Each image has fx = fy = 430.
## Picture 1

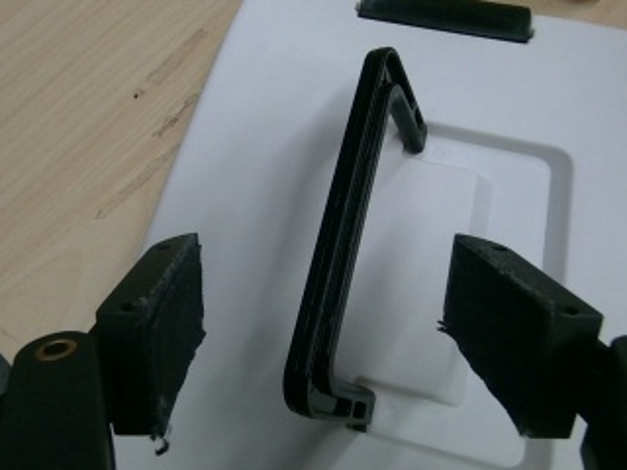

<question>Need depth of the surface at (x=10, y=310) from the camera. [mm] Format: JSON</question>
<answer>{"value_mm": 169}</answer>
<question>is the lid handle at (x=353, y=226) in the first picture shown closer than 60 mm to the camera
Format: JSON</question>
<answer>{"value": false}</answer>
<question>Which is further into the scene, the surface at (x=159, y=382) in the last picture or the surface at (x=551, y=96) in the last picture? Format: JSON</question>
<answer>{"value": "surface at (x=551, y=96) in the last picture"}</answer>
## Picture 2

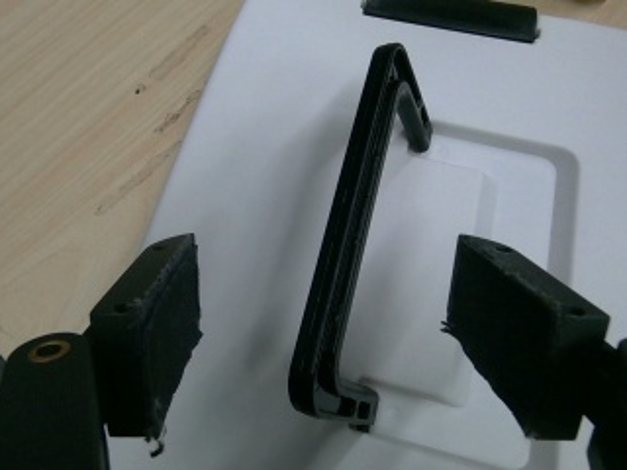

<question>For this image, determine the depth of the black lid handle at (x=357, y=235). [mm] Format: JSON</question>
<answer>{"value_mm": 108}</answer>
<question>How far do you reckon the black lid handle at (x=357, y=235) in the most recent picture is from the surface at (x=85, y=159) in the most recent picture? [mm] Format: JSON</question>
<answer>{"value_mm": 144}</answer>
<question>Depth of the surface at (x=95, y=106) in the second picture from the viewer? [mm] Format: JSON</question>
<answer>{"value_mm": 196}</answer>
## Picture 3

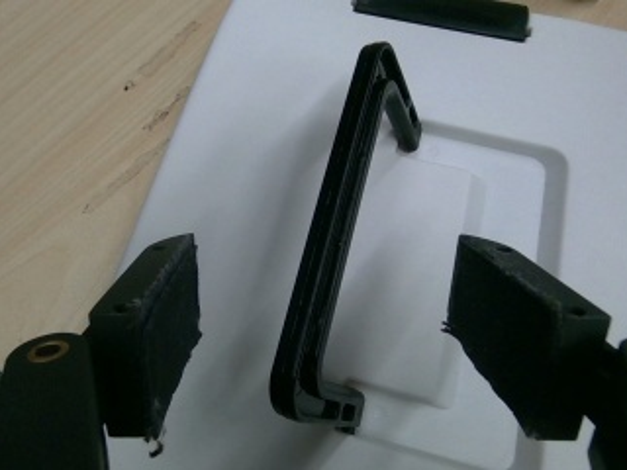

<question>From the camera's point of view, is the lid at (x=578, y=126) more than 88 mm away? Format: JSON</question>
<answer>{"value": true}</answer>
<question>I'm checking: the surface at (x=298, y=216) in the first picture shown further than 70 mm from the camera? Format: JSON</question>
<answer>{"value": true}</answer>
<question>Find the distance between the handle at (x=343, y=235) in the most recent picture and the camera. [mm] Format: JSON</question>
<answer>{"value_mm": 108}</answer>
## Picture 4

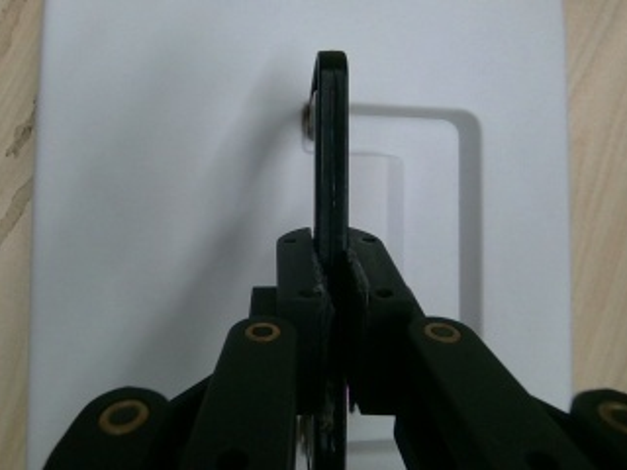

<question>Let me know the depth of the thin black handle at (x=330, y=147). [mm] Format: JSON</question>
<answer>{"value_mm": 93}</answer>
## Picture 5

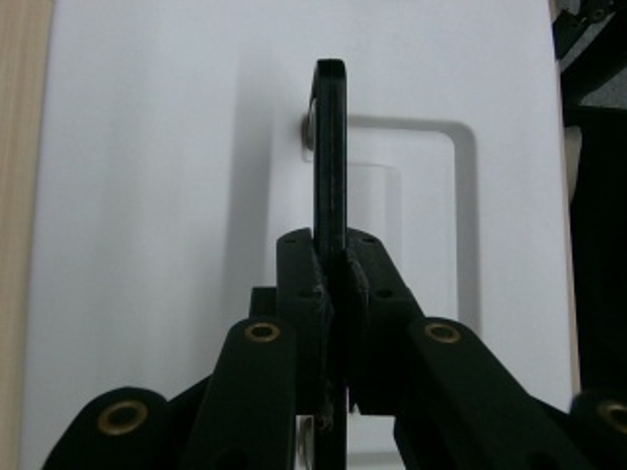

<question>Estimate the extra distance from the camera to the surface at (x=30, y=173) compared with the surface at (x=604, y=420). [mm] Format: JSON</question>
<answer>{"value_mm": 218}</answer>
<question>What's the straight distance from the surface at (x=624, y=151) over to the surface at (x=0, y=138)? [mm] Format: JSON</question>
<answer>{"value_mm": 525}</answer>
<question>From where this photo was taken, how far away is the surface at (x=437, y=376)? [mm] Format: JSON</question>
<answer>{"value_mm": 65}</answer>
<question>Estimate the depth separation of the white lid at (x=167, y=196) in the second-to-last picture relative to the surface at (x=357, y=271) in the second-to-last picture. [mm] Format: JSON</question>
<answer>{"value_mm": 46}</answer>
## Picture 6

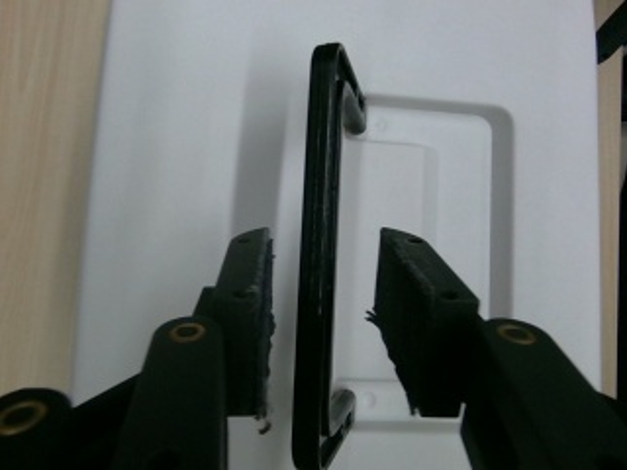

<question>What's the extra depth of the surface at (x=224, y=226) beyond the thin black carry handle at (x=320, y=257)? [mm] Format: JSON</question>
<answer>{"value_mm": 54}</answer>
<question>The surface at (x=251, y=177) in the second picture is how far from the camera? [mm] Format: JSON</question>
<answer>{"value_mm": 158}</answer>
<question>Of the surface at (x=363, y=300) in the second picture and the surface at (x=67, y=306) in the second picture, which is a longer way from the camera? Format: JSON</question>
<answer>{"value": "surface at (x=67, y=306) in the second picture"}</answer>
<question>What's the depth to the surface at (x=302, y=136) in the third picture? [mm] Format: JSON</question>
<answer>{"value_mm": 161}</answer>
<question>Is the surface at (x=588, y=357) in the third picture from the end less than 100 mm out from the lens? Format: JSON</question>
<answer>{"value": false}</answer>
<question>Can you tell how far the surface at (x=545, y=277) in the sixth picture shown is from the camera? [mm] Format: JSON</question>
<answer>{"value_mm": 149}</answer>
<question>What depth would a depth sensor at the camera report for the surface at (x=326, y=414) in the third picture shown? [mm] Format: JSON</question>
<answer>{"value_mm": 114}</answer>
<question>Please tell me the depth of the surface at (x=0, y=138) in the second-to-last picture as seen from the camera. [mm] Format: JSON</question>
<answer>{"value_mm": 279}</answer>
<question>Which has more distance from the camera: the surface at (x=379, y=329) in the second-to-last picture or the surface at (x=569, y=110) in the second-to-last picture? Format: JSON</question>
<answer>{"value": "surface at (x=569, y=110) in the second-to-last picture"}</answer>
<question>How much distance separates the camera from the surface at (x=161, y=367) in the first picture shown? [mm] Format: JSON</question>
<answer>{"value_mm": 73}</answer>
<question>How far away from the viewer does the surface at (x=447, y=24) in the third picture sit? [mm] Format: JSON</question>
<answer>{"value_mm": 175}</answer>
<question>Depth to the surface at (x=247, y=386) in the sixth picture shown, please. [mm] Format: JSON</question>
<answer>{"value_mm": 76}</answer>
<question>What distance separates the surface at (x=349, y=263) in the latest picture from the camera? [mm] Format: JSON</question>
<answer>{"value_mm": 144}</answer>
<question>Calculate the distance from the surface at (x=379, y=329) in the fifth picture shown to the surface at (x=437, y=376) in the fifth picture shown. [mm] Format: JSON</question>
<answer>{"value_mm": 17}</answer>
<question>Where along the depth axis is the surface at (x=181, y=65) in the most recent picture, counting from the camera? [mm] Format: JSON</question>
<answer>{"value_mm": 142}</answer>
